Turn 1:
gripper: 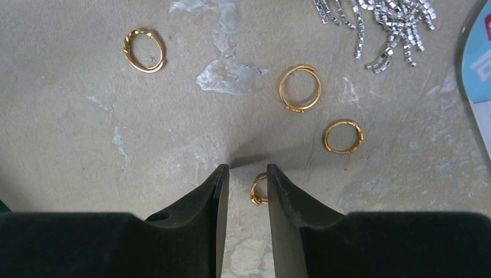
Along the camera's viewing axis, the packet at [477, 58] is 4.5 in out.
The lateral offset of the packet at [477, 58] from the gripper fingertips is 4.2 in to the right.
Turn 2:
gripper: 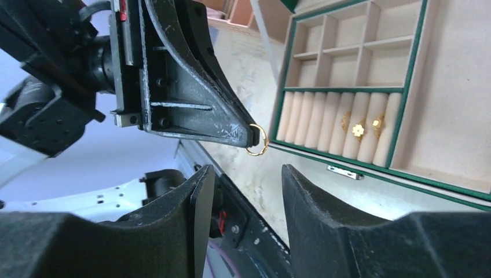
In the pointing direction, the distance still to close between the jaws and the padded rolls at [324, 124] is 3.8 in.
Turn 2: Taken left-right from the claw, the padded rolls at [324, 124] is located 3.1 in to the right.
